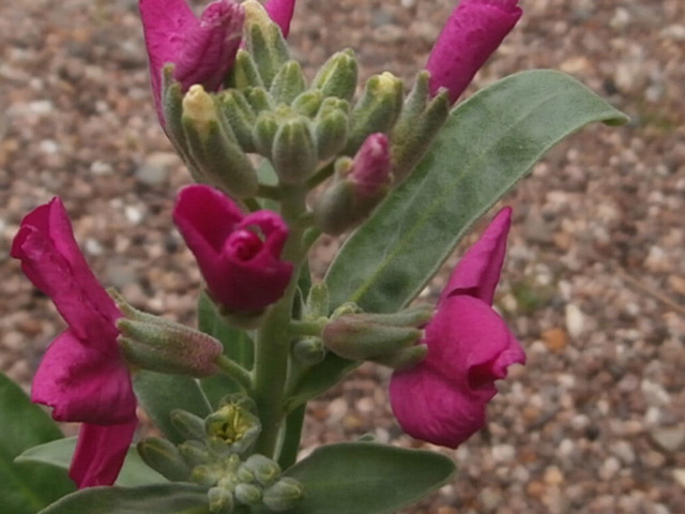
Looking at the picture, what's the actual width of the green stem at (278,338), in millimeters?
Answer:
The green stem at (278,338) is roughly 4 mm across.
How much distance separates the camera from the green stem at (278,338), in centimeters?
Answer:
From where the picture was taken, the green stem at (278,338) is about 19.4 cm away.
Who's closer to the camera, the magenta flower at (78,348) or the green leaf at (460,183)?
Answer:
From the camera's viewpoint, the closer of the magenta flower at (78,348) and the green leaf at (460,183) is the magenta flower.
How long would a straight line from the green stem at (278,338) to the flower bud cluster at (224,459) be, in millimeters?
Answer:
The straight-line distance between the green stem at (278,338) and the flower bud cluster at (224,459) is 14 mm.
